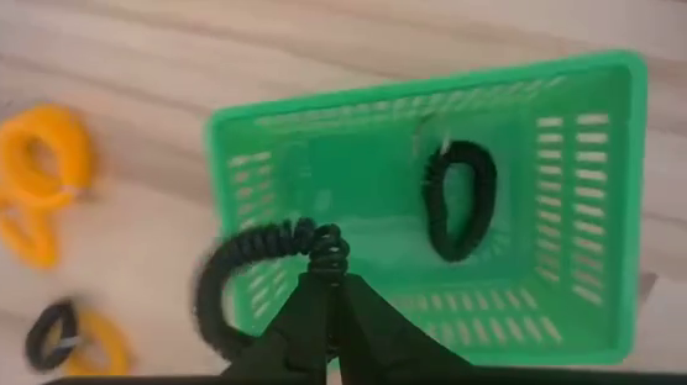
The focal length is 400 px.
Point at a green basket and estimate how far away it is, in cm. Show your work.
Position in the image: (588, 185)
Opposite edges: (218, 208), (640, 208)
Apparent span = 640 - 218 = 422 px
True span ~ 15.5 cm
Depth = focal length * true span / apparent span = 400 * 15.5 / 422 = 14.7 cm
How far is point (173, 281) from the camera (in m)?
0.246
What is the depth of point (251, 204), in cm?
18.8
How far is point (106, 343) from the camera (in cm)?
25.9
